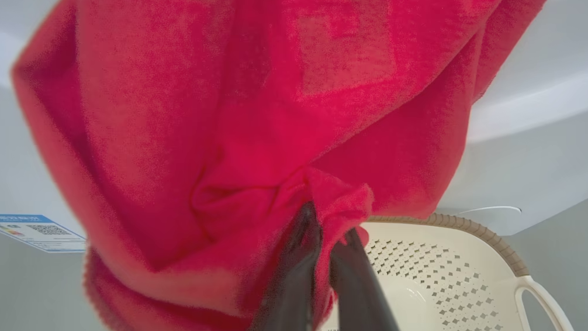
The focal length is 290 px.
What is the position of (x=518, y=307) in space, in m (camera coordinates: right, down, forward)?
(0.207, 0.132, 0.234)

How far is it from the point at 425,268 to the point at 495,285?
80mm

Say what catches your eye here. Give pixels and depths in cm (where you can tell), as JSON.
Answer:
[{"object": "basket", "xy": [446, 285], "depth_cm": 31.2}, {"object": "cloth", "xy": [241, 104]}, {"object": "blue sticker", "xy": [25, 230]}]

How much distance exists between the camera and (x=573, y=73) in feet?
0.460

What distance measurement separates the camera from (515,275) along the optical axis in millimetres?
238

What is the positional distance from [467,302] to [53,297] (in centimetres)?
44.8

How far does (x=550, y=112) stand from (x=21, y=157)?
12.82 inches

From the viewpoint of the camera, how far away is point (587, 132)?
0.531 ft

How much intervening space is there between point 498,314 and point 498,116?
8.20 inches

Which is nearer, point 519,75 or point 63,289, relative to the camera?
point 519,75

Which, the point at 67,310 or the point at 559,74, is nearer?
the point at 559,74

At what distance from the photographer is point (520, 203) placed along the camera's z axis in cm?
24.2

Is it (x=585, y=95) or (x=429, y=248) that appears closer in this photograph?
(x=585, y=95)

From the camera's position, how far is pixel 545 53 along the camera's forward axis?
0.135m

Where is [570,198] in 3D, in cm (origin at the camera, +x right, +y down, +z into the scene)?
(24.4, 2.9, 22.4)

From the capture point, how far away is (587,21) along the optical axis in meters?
0.118

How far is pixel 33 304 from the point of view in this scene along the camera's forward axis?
0.309 m

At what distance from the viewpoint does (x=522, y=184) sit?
0.216 meters
